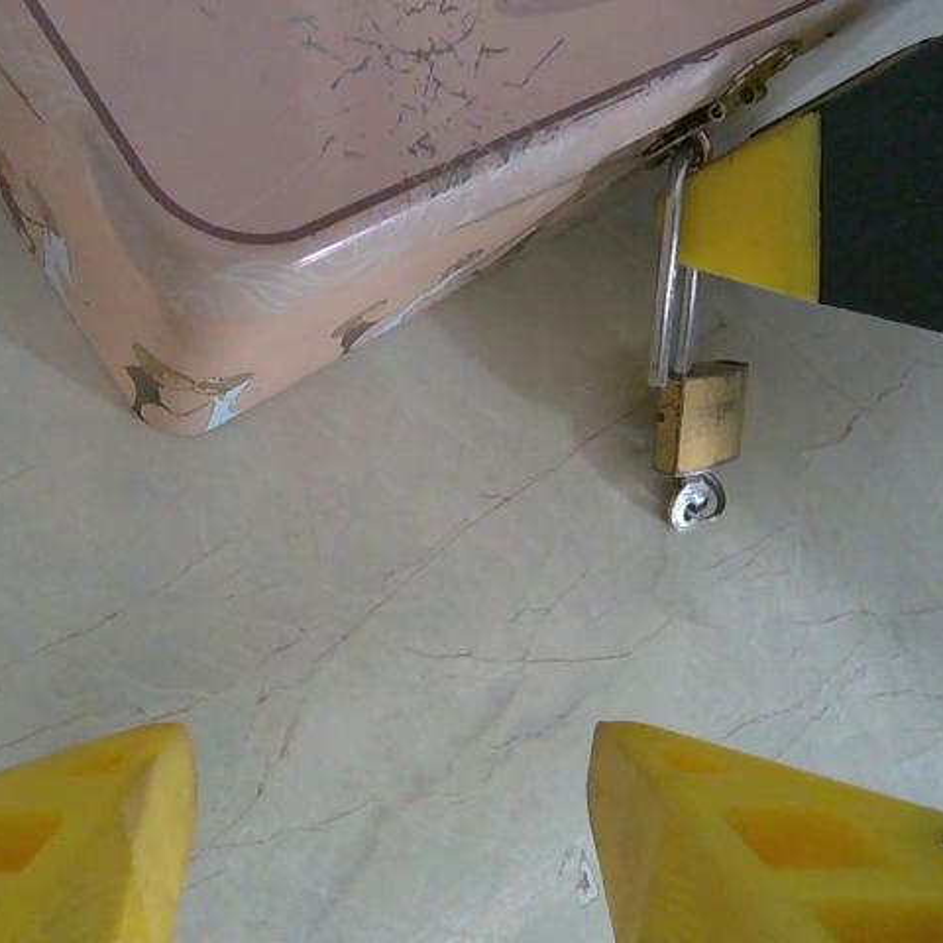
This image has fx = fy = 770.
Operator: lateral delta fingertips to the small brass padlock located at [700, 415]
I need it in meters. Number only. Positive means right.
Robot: 0.080
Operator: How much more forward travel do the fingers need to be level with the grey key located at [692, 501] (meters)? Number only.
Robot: 0.117
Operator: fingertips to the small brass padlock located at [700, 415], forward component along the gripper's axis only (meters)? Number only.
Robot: 0.116
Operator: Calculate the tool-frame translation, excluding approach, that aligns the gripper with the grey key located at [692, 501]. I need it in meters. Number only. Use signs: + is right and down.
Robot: 0.083, 0.027
